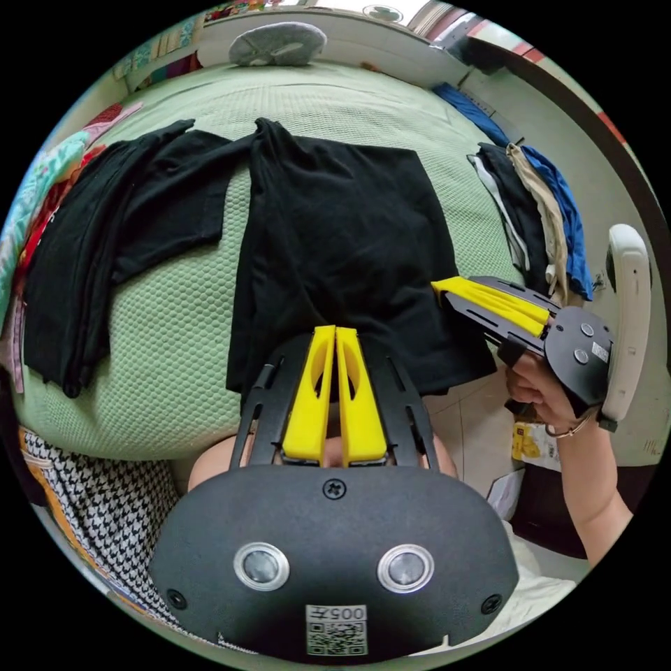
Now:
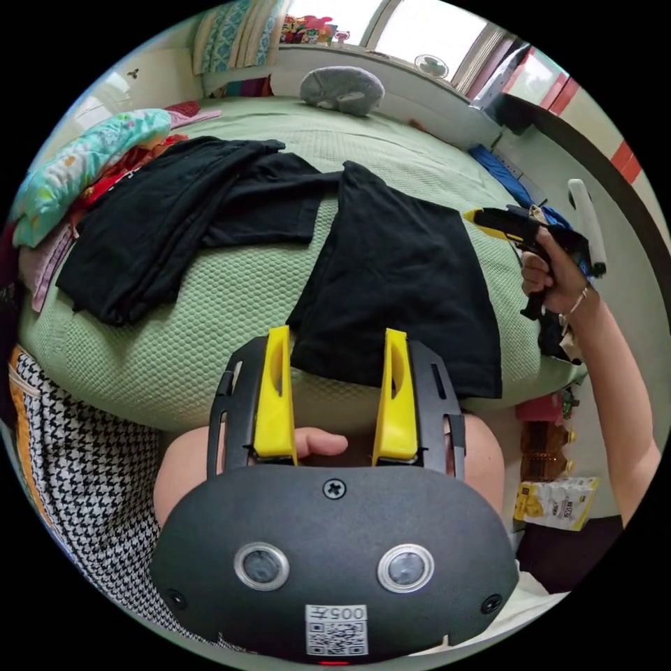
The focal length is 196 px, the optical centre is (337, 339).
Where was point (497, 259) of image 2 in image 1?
[469, 207]
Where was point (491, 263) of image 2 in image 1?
[463, 212]
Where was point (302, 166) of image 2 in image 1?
[210, 140]
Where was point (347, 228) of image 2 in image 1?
[260, 208]
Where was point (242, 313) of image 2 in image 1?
[167, 349]
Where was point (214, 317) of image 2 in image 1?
[144, 361]
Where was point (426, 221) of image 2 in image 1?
[371, 174]
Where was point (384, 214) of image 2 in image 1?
[312, 174]
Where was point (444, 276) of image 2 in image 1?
[399, 242]
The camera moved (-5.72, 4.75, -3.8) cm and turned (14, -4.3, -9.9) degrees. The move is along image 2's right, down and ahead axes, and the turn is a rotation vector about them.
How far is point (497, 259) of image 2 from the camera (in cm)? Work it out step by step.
In image 1: (469, 207)
Lens distortion: too large to triangulate
Depth by eye ~ 32.9 cm
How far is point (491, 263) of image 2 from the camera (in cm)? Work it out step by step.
In image 1: (463, 212)
Lens distortion: too large to triangulate
Depth by eye ~ 32.1 cm
